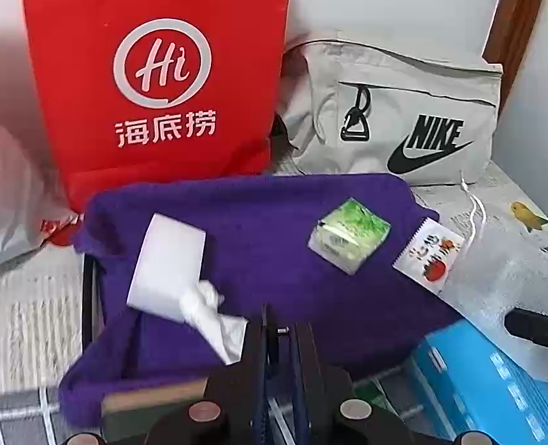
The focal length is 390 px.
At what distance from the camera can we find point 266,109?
0.381 m

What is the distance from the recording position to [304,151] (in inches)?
18.08

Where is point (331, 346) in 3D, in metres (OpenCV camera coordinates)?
(0.047, 0.101, 0.307)

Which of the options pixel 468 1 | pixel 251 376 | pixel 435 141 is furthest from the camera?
pixel 468 1

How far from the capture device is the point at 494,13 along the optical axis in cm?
56.5

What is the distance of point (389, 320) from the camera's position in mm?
330

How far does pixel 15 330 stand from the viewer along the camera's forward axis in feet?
0.903

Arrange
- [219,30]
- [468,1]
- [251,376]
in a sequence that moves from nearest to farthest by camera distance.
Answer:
[251,376] → [219,30] → [468,1]

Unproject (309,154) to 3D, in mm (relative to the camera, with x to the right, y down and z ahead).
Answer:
(41, -80, 452)

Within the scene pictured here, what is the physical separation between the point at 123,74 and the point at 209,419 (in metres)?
0.304

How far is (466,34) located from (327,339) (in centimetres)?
59.0

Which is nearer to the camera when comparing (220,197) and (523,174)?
(220,197)

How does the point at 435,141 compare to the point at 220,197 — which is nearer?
the point at 220,197

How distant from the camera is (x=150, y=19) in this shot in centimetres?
27.5

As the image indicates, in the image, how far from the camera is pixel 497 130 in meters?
0.692

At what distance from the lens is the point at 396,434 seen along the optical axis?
0.064 m

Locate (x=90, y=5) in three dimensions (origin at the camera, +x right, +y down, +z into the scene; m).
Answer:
(-0.142, -0.170, 0.247)

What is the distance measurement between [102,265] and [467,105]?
1.538 ft

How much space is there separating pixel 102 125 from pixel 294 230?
213mm

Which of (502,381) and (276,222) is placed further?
(276,222)

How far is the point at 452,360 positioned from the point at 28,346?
0.334 meters

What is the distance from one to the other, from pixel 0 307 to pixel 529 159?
847 mm

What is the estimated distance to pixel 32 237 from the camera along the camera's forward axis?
32.6cm
